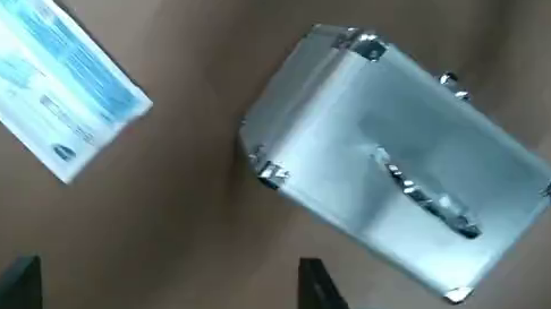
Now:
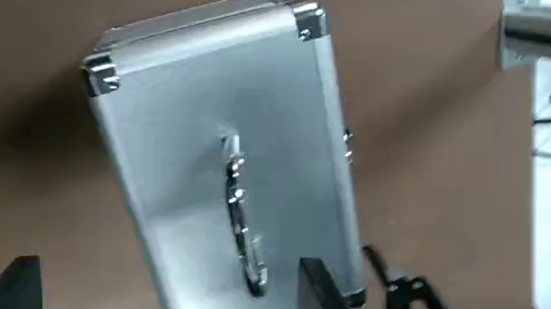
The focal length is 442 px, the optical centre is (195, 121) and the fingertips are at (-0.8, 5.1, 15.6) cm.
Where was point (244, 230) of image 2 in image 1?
[430, 201]
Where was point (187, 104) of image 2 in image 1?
[334, 151]
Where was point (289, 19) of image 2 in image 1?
[355, 56]
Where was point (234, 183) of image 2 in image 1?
[401, 179]
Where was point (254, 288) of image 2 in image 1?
[468, 232]
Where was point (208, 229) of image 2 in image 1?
[405, 212]
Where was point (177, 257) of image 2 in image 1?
[399, 242]
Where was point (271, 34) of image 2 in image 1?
[353, 74]
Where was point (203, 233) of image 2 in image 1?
[404, 216]
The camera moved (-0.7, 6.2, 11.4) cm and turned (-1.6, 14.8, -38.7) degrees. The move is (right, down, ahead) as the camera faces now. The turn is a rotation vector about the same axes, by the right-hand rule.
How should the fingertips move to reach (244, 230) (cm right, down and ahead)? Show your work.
In image 1: (430, 201)
Lens distortion: small
Corrected for the turn = (430, 201) rotated by (1.6, -14.8, 38.7) degrees = (219, 267)
Parallax in y = 267 - 230 = 37 px
Pixels from centre = 267 - 121 = 146 px
Depth = (focal length · move down - pixels from centre · move ahead) / parallax = (442 · 6.2 - 146 · 11.4) / 37 = (2740.4 - 1664.4) / 37 = 1076 / 37 = 29.1 cm
Right of the camera = (x - centre x) · depth / focal length = (244 - 195) · 29.1 / 442 = 3.2 cm
Down from the camera = (y - centre y) · depth / focal length = (230 - 121) · 29.1 / 442 = 7.2 cm
From the fingertips = (right, down, depth) - fingertips = (3.2, 7.2, 29.1) - (-0.8, 5.1, 15.6) = (4.0, 2.1, 13.5) cm
Would the fingertips close on that exact spot? no
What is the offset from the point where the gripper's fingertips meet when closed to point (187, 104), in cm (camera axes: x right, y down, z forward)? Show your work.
In image 1: (334, 151)
Lens distortion: small
Corrected for the turn = (334, 151) rotated by (1.6, -14.8, 38.7) degrees = (181, 179)
Parallax in y = 179 - 104 = 75 px
Pixels from centre = 179 - 121 = 58 px
Depth = (focal length · move down - pixels from centre · move ahead) / parallax = (442 · 6.2 - 58 · 11.4) / 75 = (2740.4 - 661.2) / 75 = 2079.2 / 75 = 27.7 cm
Right of the camera = (x - centre x) · depth / focal length = (187 - 195) · 27.7 / 442 = -0.5 cm
Down from the camera = (y - centre y) · depth / focal length = (104 - 121) · 27.7 / 442 = -1.1 cm
From the fingertips = (right, down, depth) - fingertips = (-0.5, -1.1, 27.7) - (-0.8, 5.1, 15.6) = (0.3, -6.2, 12.1) cm
Would the fingertips close on that exact spot? no
